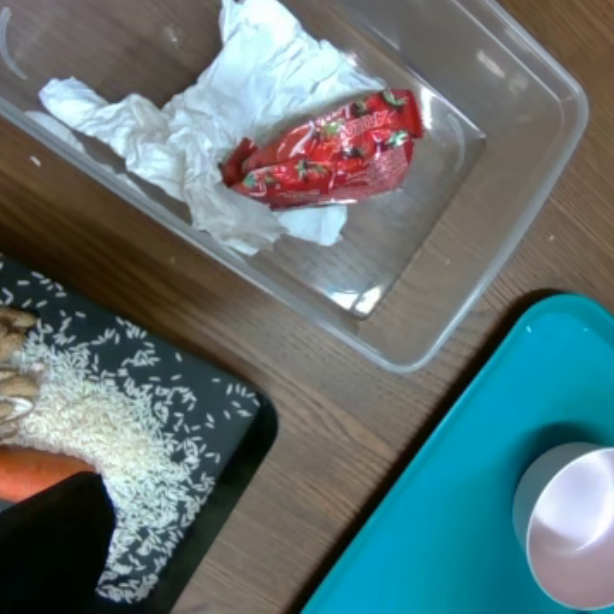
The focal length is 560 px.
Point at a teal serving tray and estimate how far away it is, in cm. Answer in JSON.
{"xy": [573, 384], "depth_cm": 42.8}
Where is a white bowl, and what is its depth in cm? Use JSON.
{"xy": [589, 482], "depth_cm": 41.9}
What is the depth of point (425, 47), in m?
0.348
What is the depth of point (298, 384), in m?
0.379
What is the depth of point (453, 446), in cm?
41.0
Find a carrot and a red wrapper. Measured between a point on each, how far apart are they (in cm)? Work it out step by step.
Carrot: pixel (11, 473), depth ≈ 32.1 cm
Red wrapper: pixel (336, 160), depth ≈ 30.9 cm
Difference in the image plane ≈ 26.0 cm
Depth difference = 32.1 - 30.9 = 1.2 cm
Total distance = √(difference in the image plane² + depth difference²) = √(26.0² + 1.2²) = 26.0 cm
